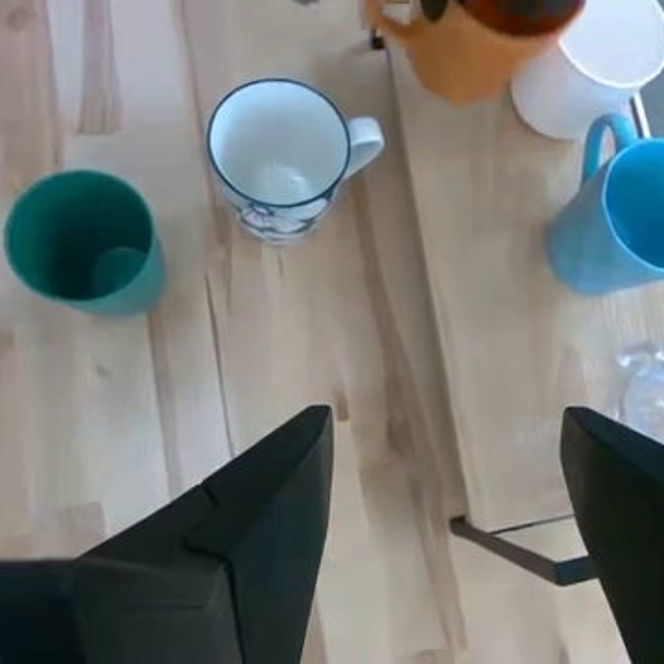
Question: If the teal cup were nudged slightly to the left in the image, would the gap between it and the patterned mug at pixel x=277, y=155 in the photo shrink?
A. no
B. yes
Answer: A

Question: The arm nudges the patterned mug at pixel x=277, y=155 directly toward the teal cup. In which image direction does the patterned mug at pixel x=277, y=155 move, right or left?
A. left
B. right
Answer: A

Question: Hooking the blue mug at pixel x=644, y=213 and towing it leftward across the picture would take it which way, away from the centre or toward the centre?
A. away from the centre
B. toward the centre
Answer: B

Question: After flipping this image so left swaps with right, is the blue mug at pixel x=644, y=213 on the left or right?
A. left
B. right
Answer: A

